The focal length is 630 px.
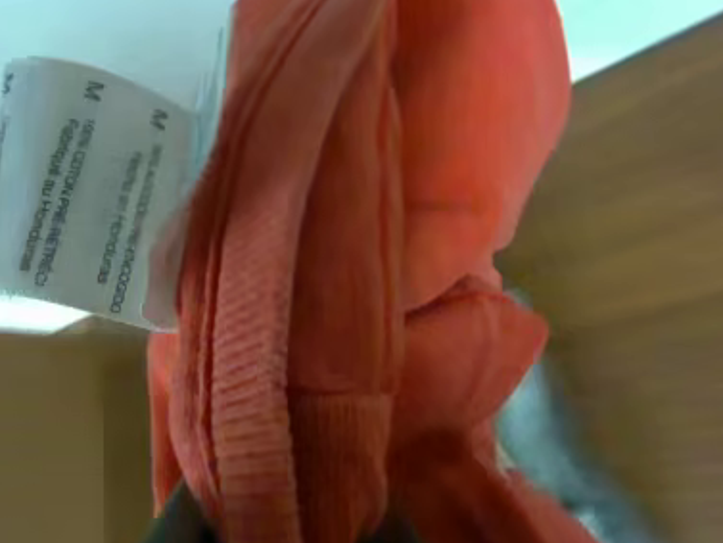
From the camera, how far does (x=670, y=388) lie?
0.36 meters

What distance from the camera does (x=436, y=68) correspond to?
0.11 m

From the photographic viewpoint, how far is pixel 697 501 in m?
0.35

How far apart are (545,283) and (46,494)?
1.800 feet

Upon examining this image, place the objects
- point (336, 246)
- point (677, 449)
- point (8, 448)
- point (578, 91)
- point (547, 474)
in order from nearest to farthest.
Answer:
point (336, 246) < point (677, 449) < point (547, 474) < point (578, 91) < point (8, 448)

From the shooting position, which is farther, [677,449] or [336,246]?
[677,449]

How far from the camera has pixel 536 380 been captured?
0.41 metres

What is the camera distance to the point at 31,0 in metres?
0.25

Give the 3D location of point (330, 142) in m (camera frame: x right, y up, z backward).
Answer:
(-0.004, 0.017, -0.080)

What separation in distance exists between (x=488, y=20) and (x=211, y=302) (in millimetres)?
71

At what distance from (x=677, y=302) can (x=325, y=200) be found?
1.120ft

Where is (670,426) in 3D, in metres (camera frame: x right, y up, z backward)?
(0.167, -0.084, -0.362)

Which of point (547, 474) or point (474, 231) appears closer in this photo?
point (474, 231)

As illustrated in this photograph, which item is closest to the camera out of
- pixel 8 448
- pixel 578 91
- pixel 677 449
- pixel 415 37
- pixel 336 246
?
pixel 336 246

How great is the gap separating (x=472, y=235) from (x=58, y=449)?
2.211 feet

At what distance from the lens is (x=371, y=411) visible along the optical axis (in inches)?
2.99

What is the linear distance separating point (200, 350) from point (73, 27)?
0.26m

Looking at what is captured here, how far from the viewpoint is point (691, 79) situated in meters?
0.38

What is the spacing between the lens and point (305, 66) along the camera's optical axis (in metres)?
0.08

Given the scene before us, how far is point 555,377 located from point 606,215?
0.10 m

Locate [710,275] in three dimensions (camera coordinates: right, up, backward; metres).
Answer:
(0.189, -0.002, -0.361)

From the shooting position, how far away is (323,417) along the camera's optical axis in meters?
0.07

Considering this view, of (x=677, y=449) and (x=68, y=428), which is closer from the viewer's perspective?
(x=677, y=449)
